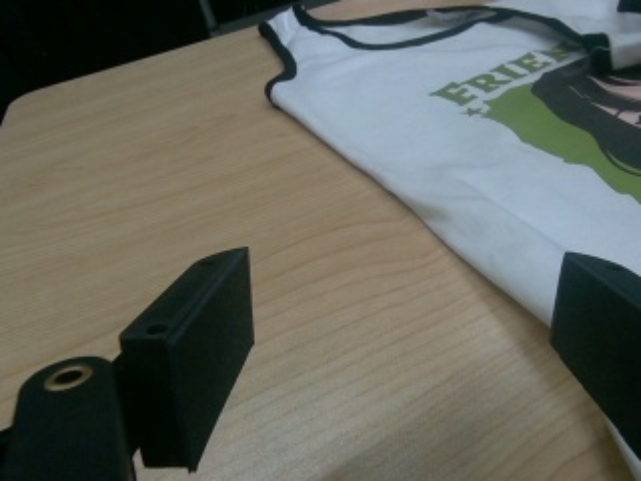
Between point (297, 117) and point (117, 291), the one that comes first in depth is point (117, 291).
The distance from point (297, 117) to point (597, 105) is 16.8 centimetres.
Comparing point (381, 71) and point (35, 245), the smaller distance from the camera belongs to point (35, 245).
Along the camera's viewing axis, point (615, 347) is 7.1 centimetres out.
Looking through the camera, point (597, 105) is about 21.5 centimetres away.
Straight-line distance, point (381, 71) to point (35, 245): 23.2 centimetres.
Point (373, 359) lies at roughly 14.0 centimetres from the camera.
